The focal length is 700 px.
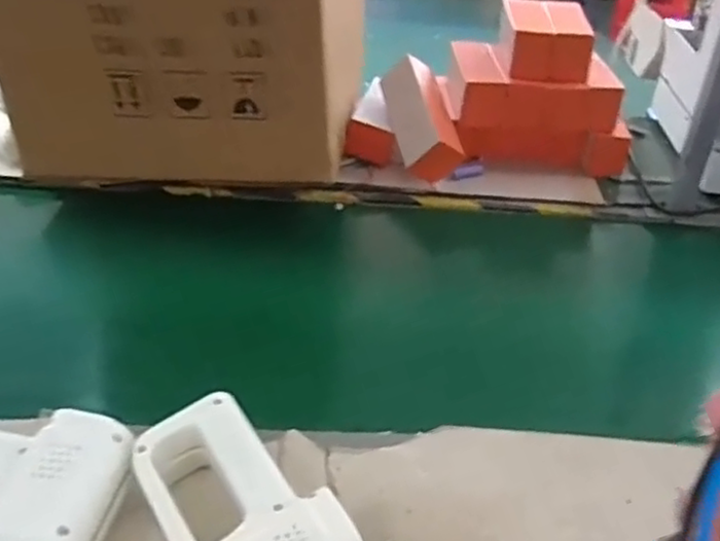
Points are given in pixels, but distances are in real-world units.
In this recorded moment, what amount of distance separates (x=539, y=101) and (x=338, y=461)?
599 mm

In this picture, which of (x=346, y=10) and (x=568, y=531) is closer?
(x=568, y=531)

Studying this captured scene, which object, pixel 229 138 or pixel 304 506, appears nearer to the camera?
pixel 304 506

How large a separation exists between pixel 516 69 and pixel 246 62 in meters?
0.383

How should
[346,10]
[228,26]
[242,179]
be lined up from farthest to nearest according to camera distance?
[346,10] → [242,179] → [228,26]

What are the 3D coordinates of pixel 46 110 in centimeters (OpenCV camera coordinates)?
(-34.9, -18.0, 85.8)

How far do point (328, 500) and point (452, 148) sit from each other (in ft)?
1.814

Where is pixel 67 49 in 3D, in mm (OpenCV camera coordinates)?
(-311, -238, 819)

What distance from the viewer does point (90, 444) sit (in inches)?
20.66

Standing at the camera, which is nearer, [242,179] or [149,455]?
[149,455]

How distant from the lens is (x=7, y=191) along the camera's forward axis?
3.313 ft

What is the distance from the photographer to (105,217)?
98.7 cm

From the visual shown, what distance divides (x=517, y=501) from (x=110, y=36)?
645 mm

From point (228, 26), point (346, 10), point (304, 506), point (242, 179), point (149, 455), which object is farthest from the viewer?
point (346, 10)

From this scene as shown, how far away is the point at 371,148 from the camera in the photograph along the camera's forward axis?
101.0 centimetres

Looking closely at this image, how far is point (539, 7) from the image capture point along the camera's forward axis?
3.451 feet

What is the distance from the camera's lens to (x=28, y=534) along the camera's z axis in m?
0.463

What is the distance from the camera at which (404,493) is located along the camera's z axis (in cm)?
55.6

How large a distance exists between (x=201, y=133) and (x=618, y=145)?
574 millimetres

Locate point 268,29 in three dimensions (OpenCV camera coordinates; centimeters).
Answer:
(-9.3, -26.0, 78.8)

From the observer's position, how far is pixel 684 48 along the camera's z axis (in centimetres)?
105.5

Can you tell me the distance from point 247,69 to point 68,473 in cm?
48.0

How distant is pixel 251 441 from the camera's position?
53.2 cm
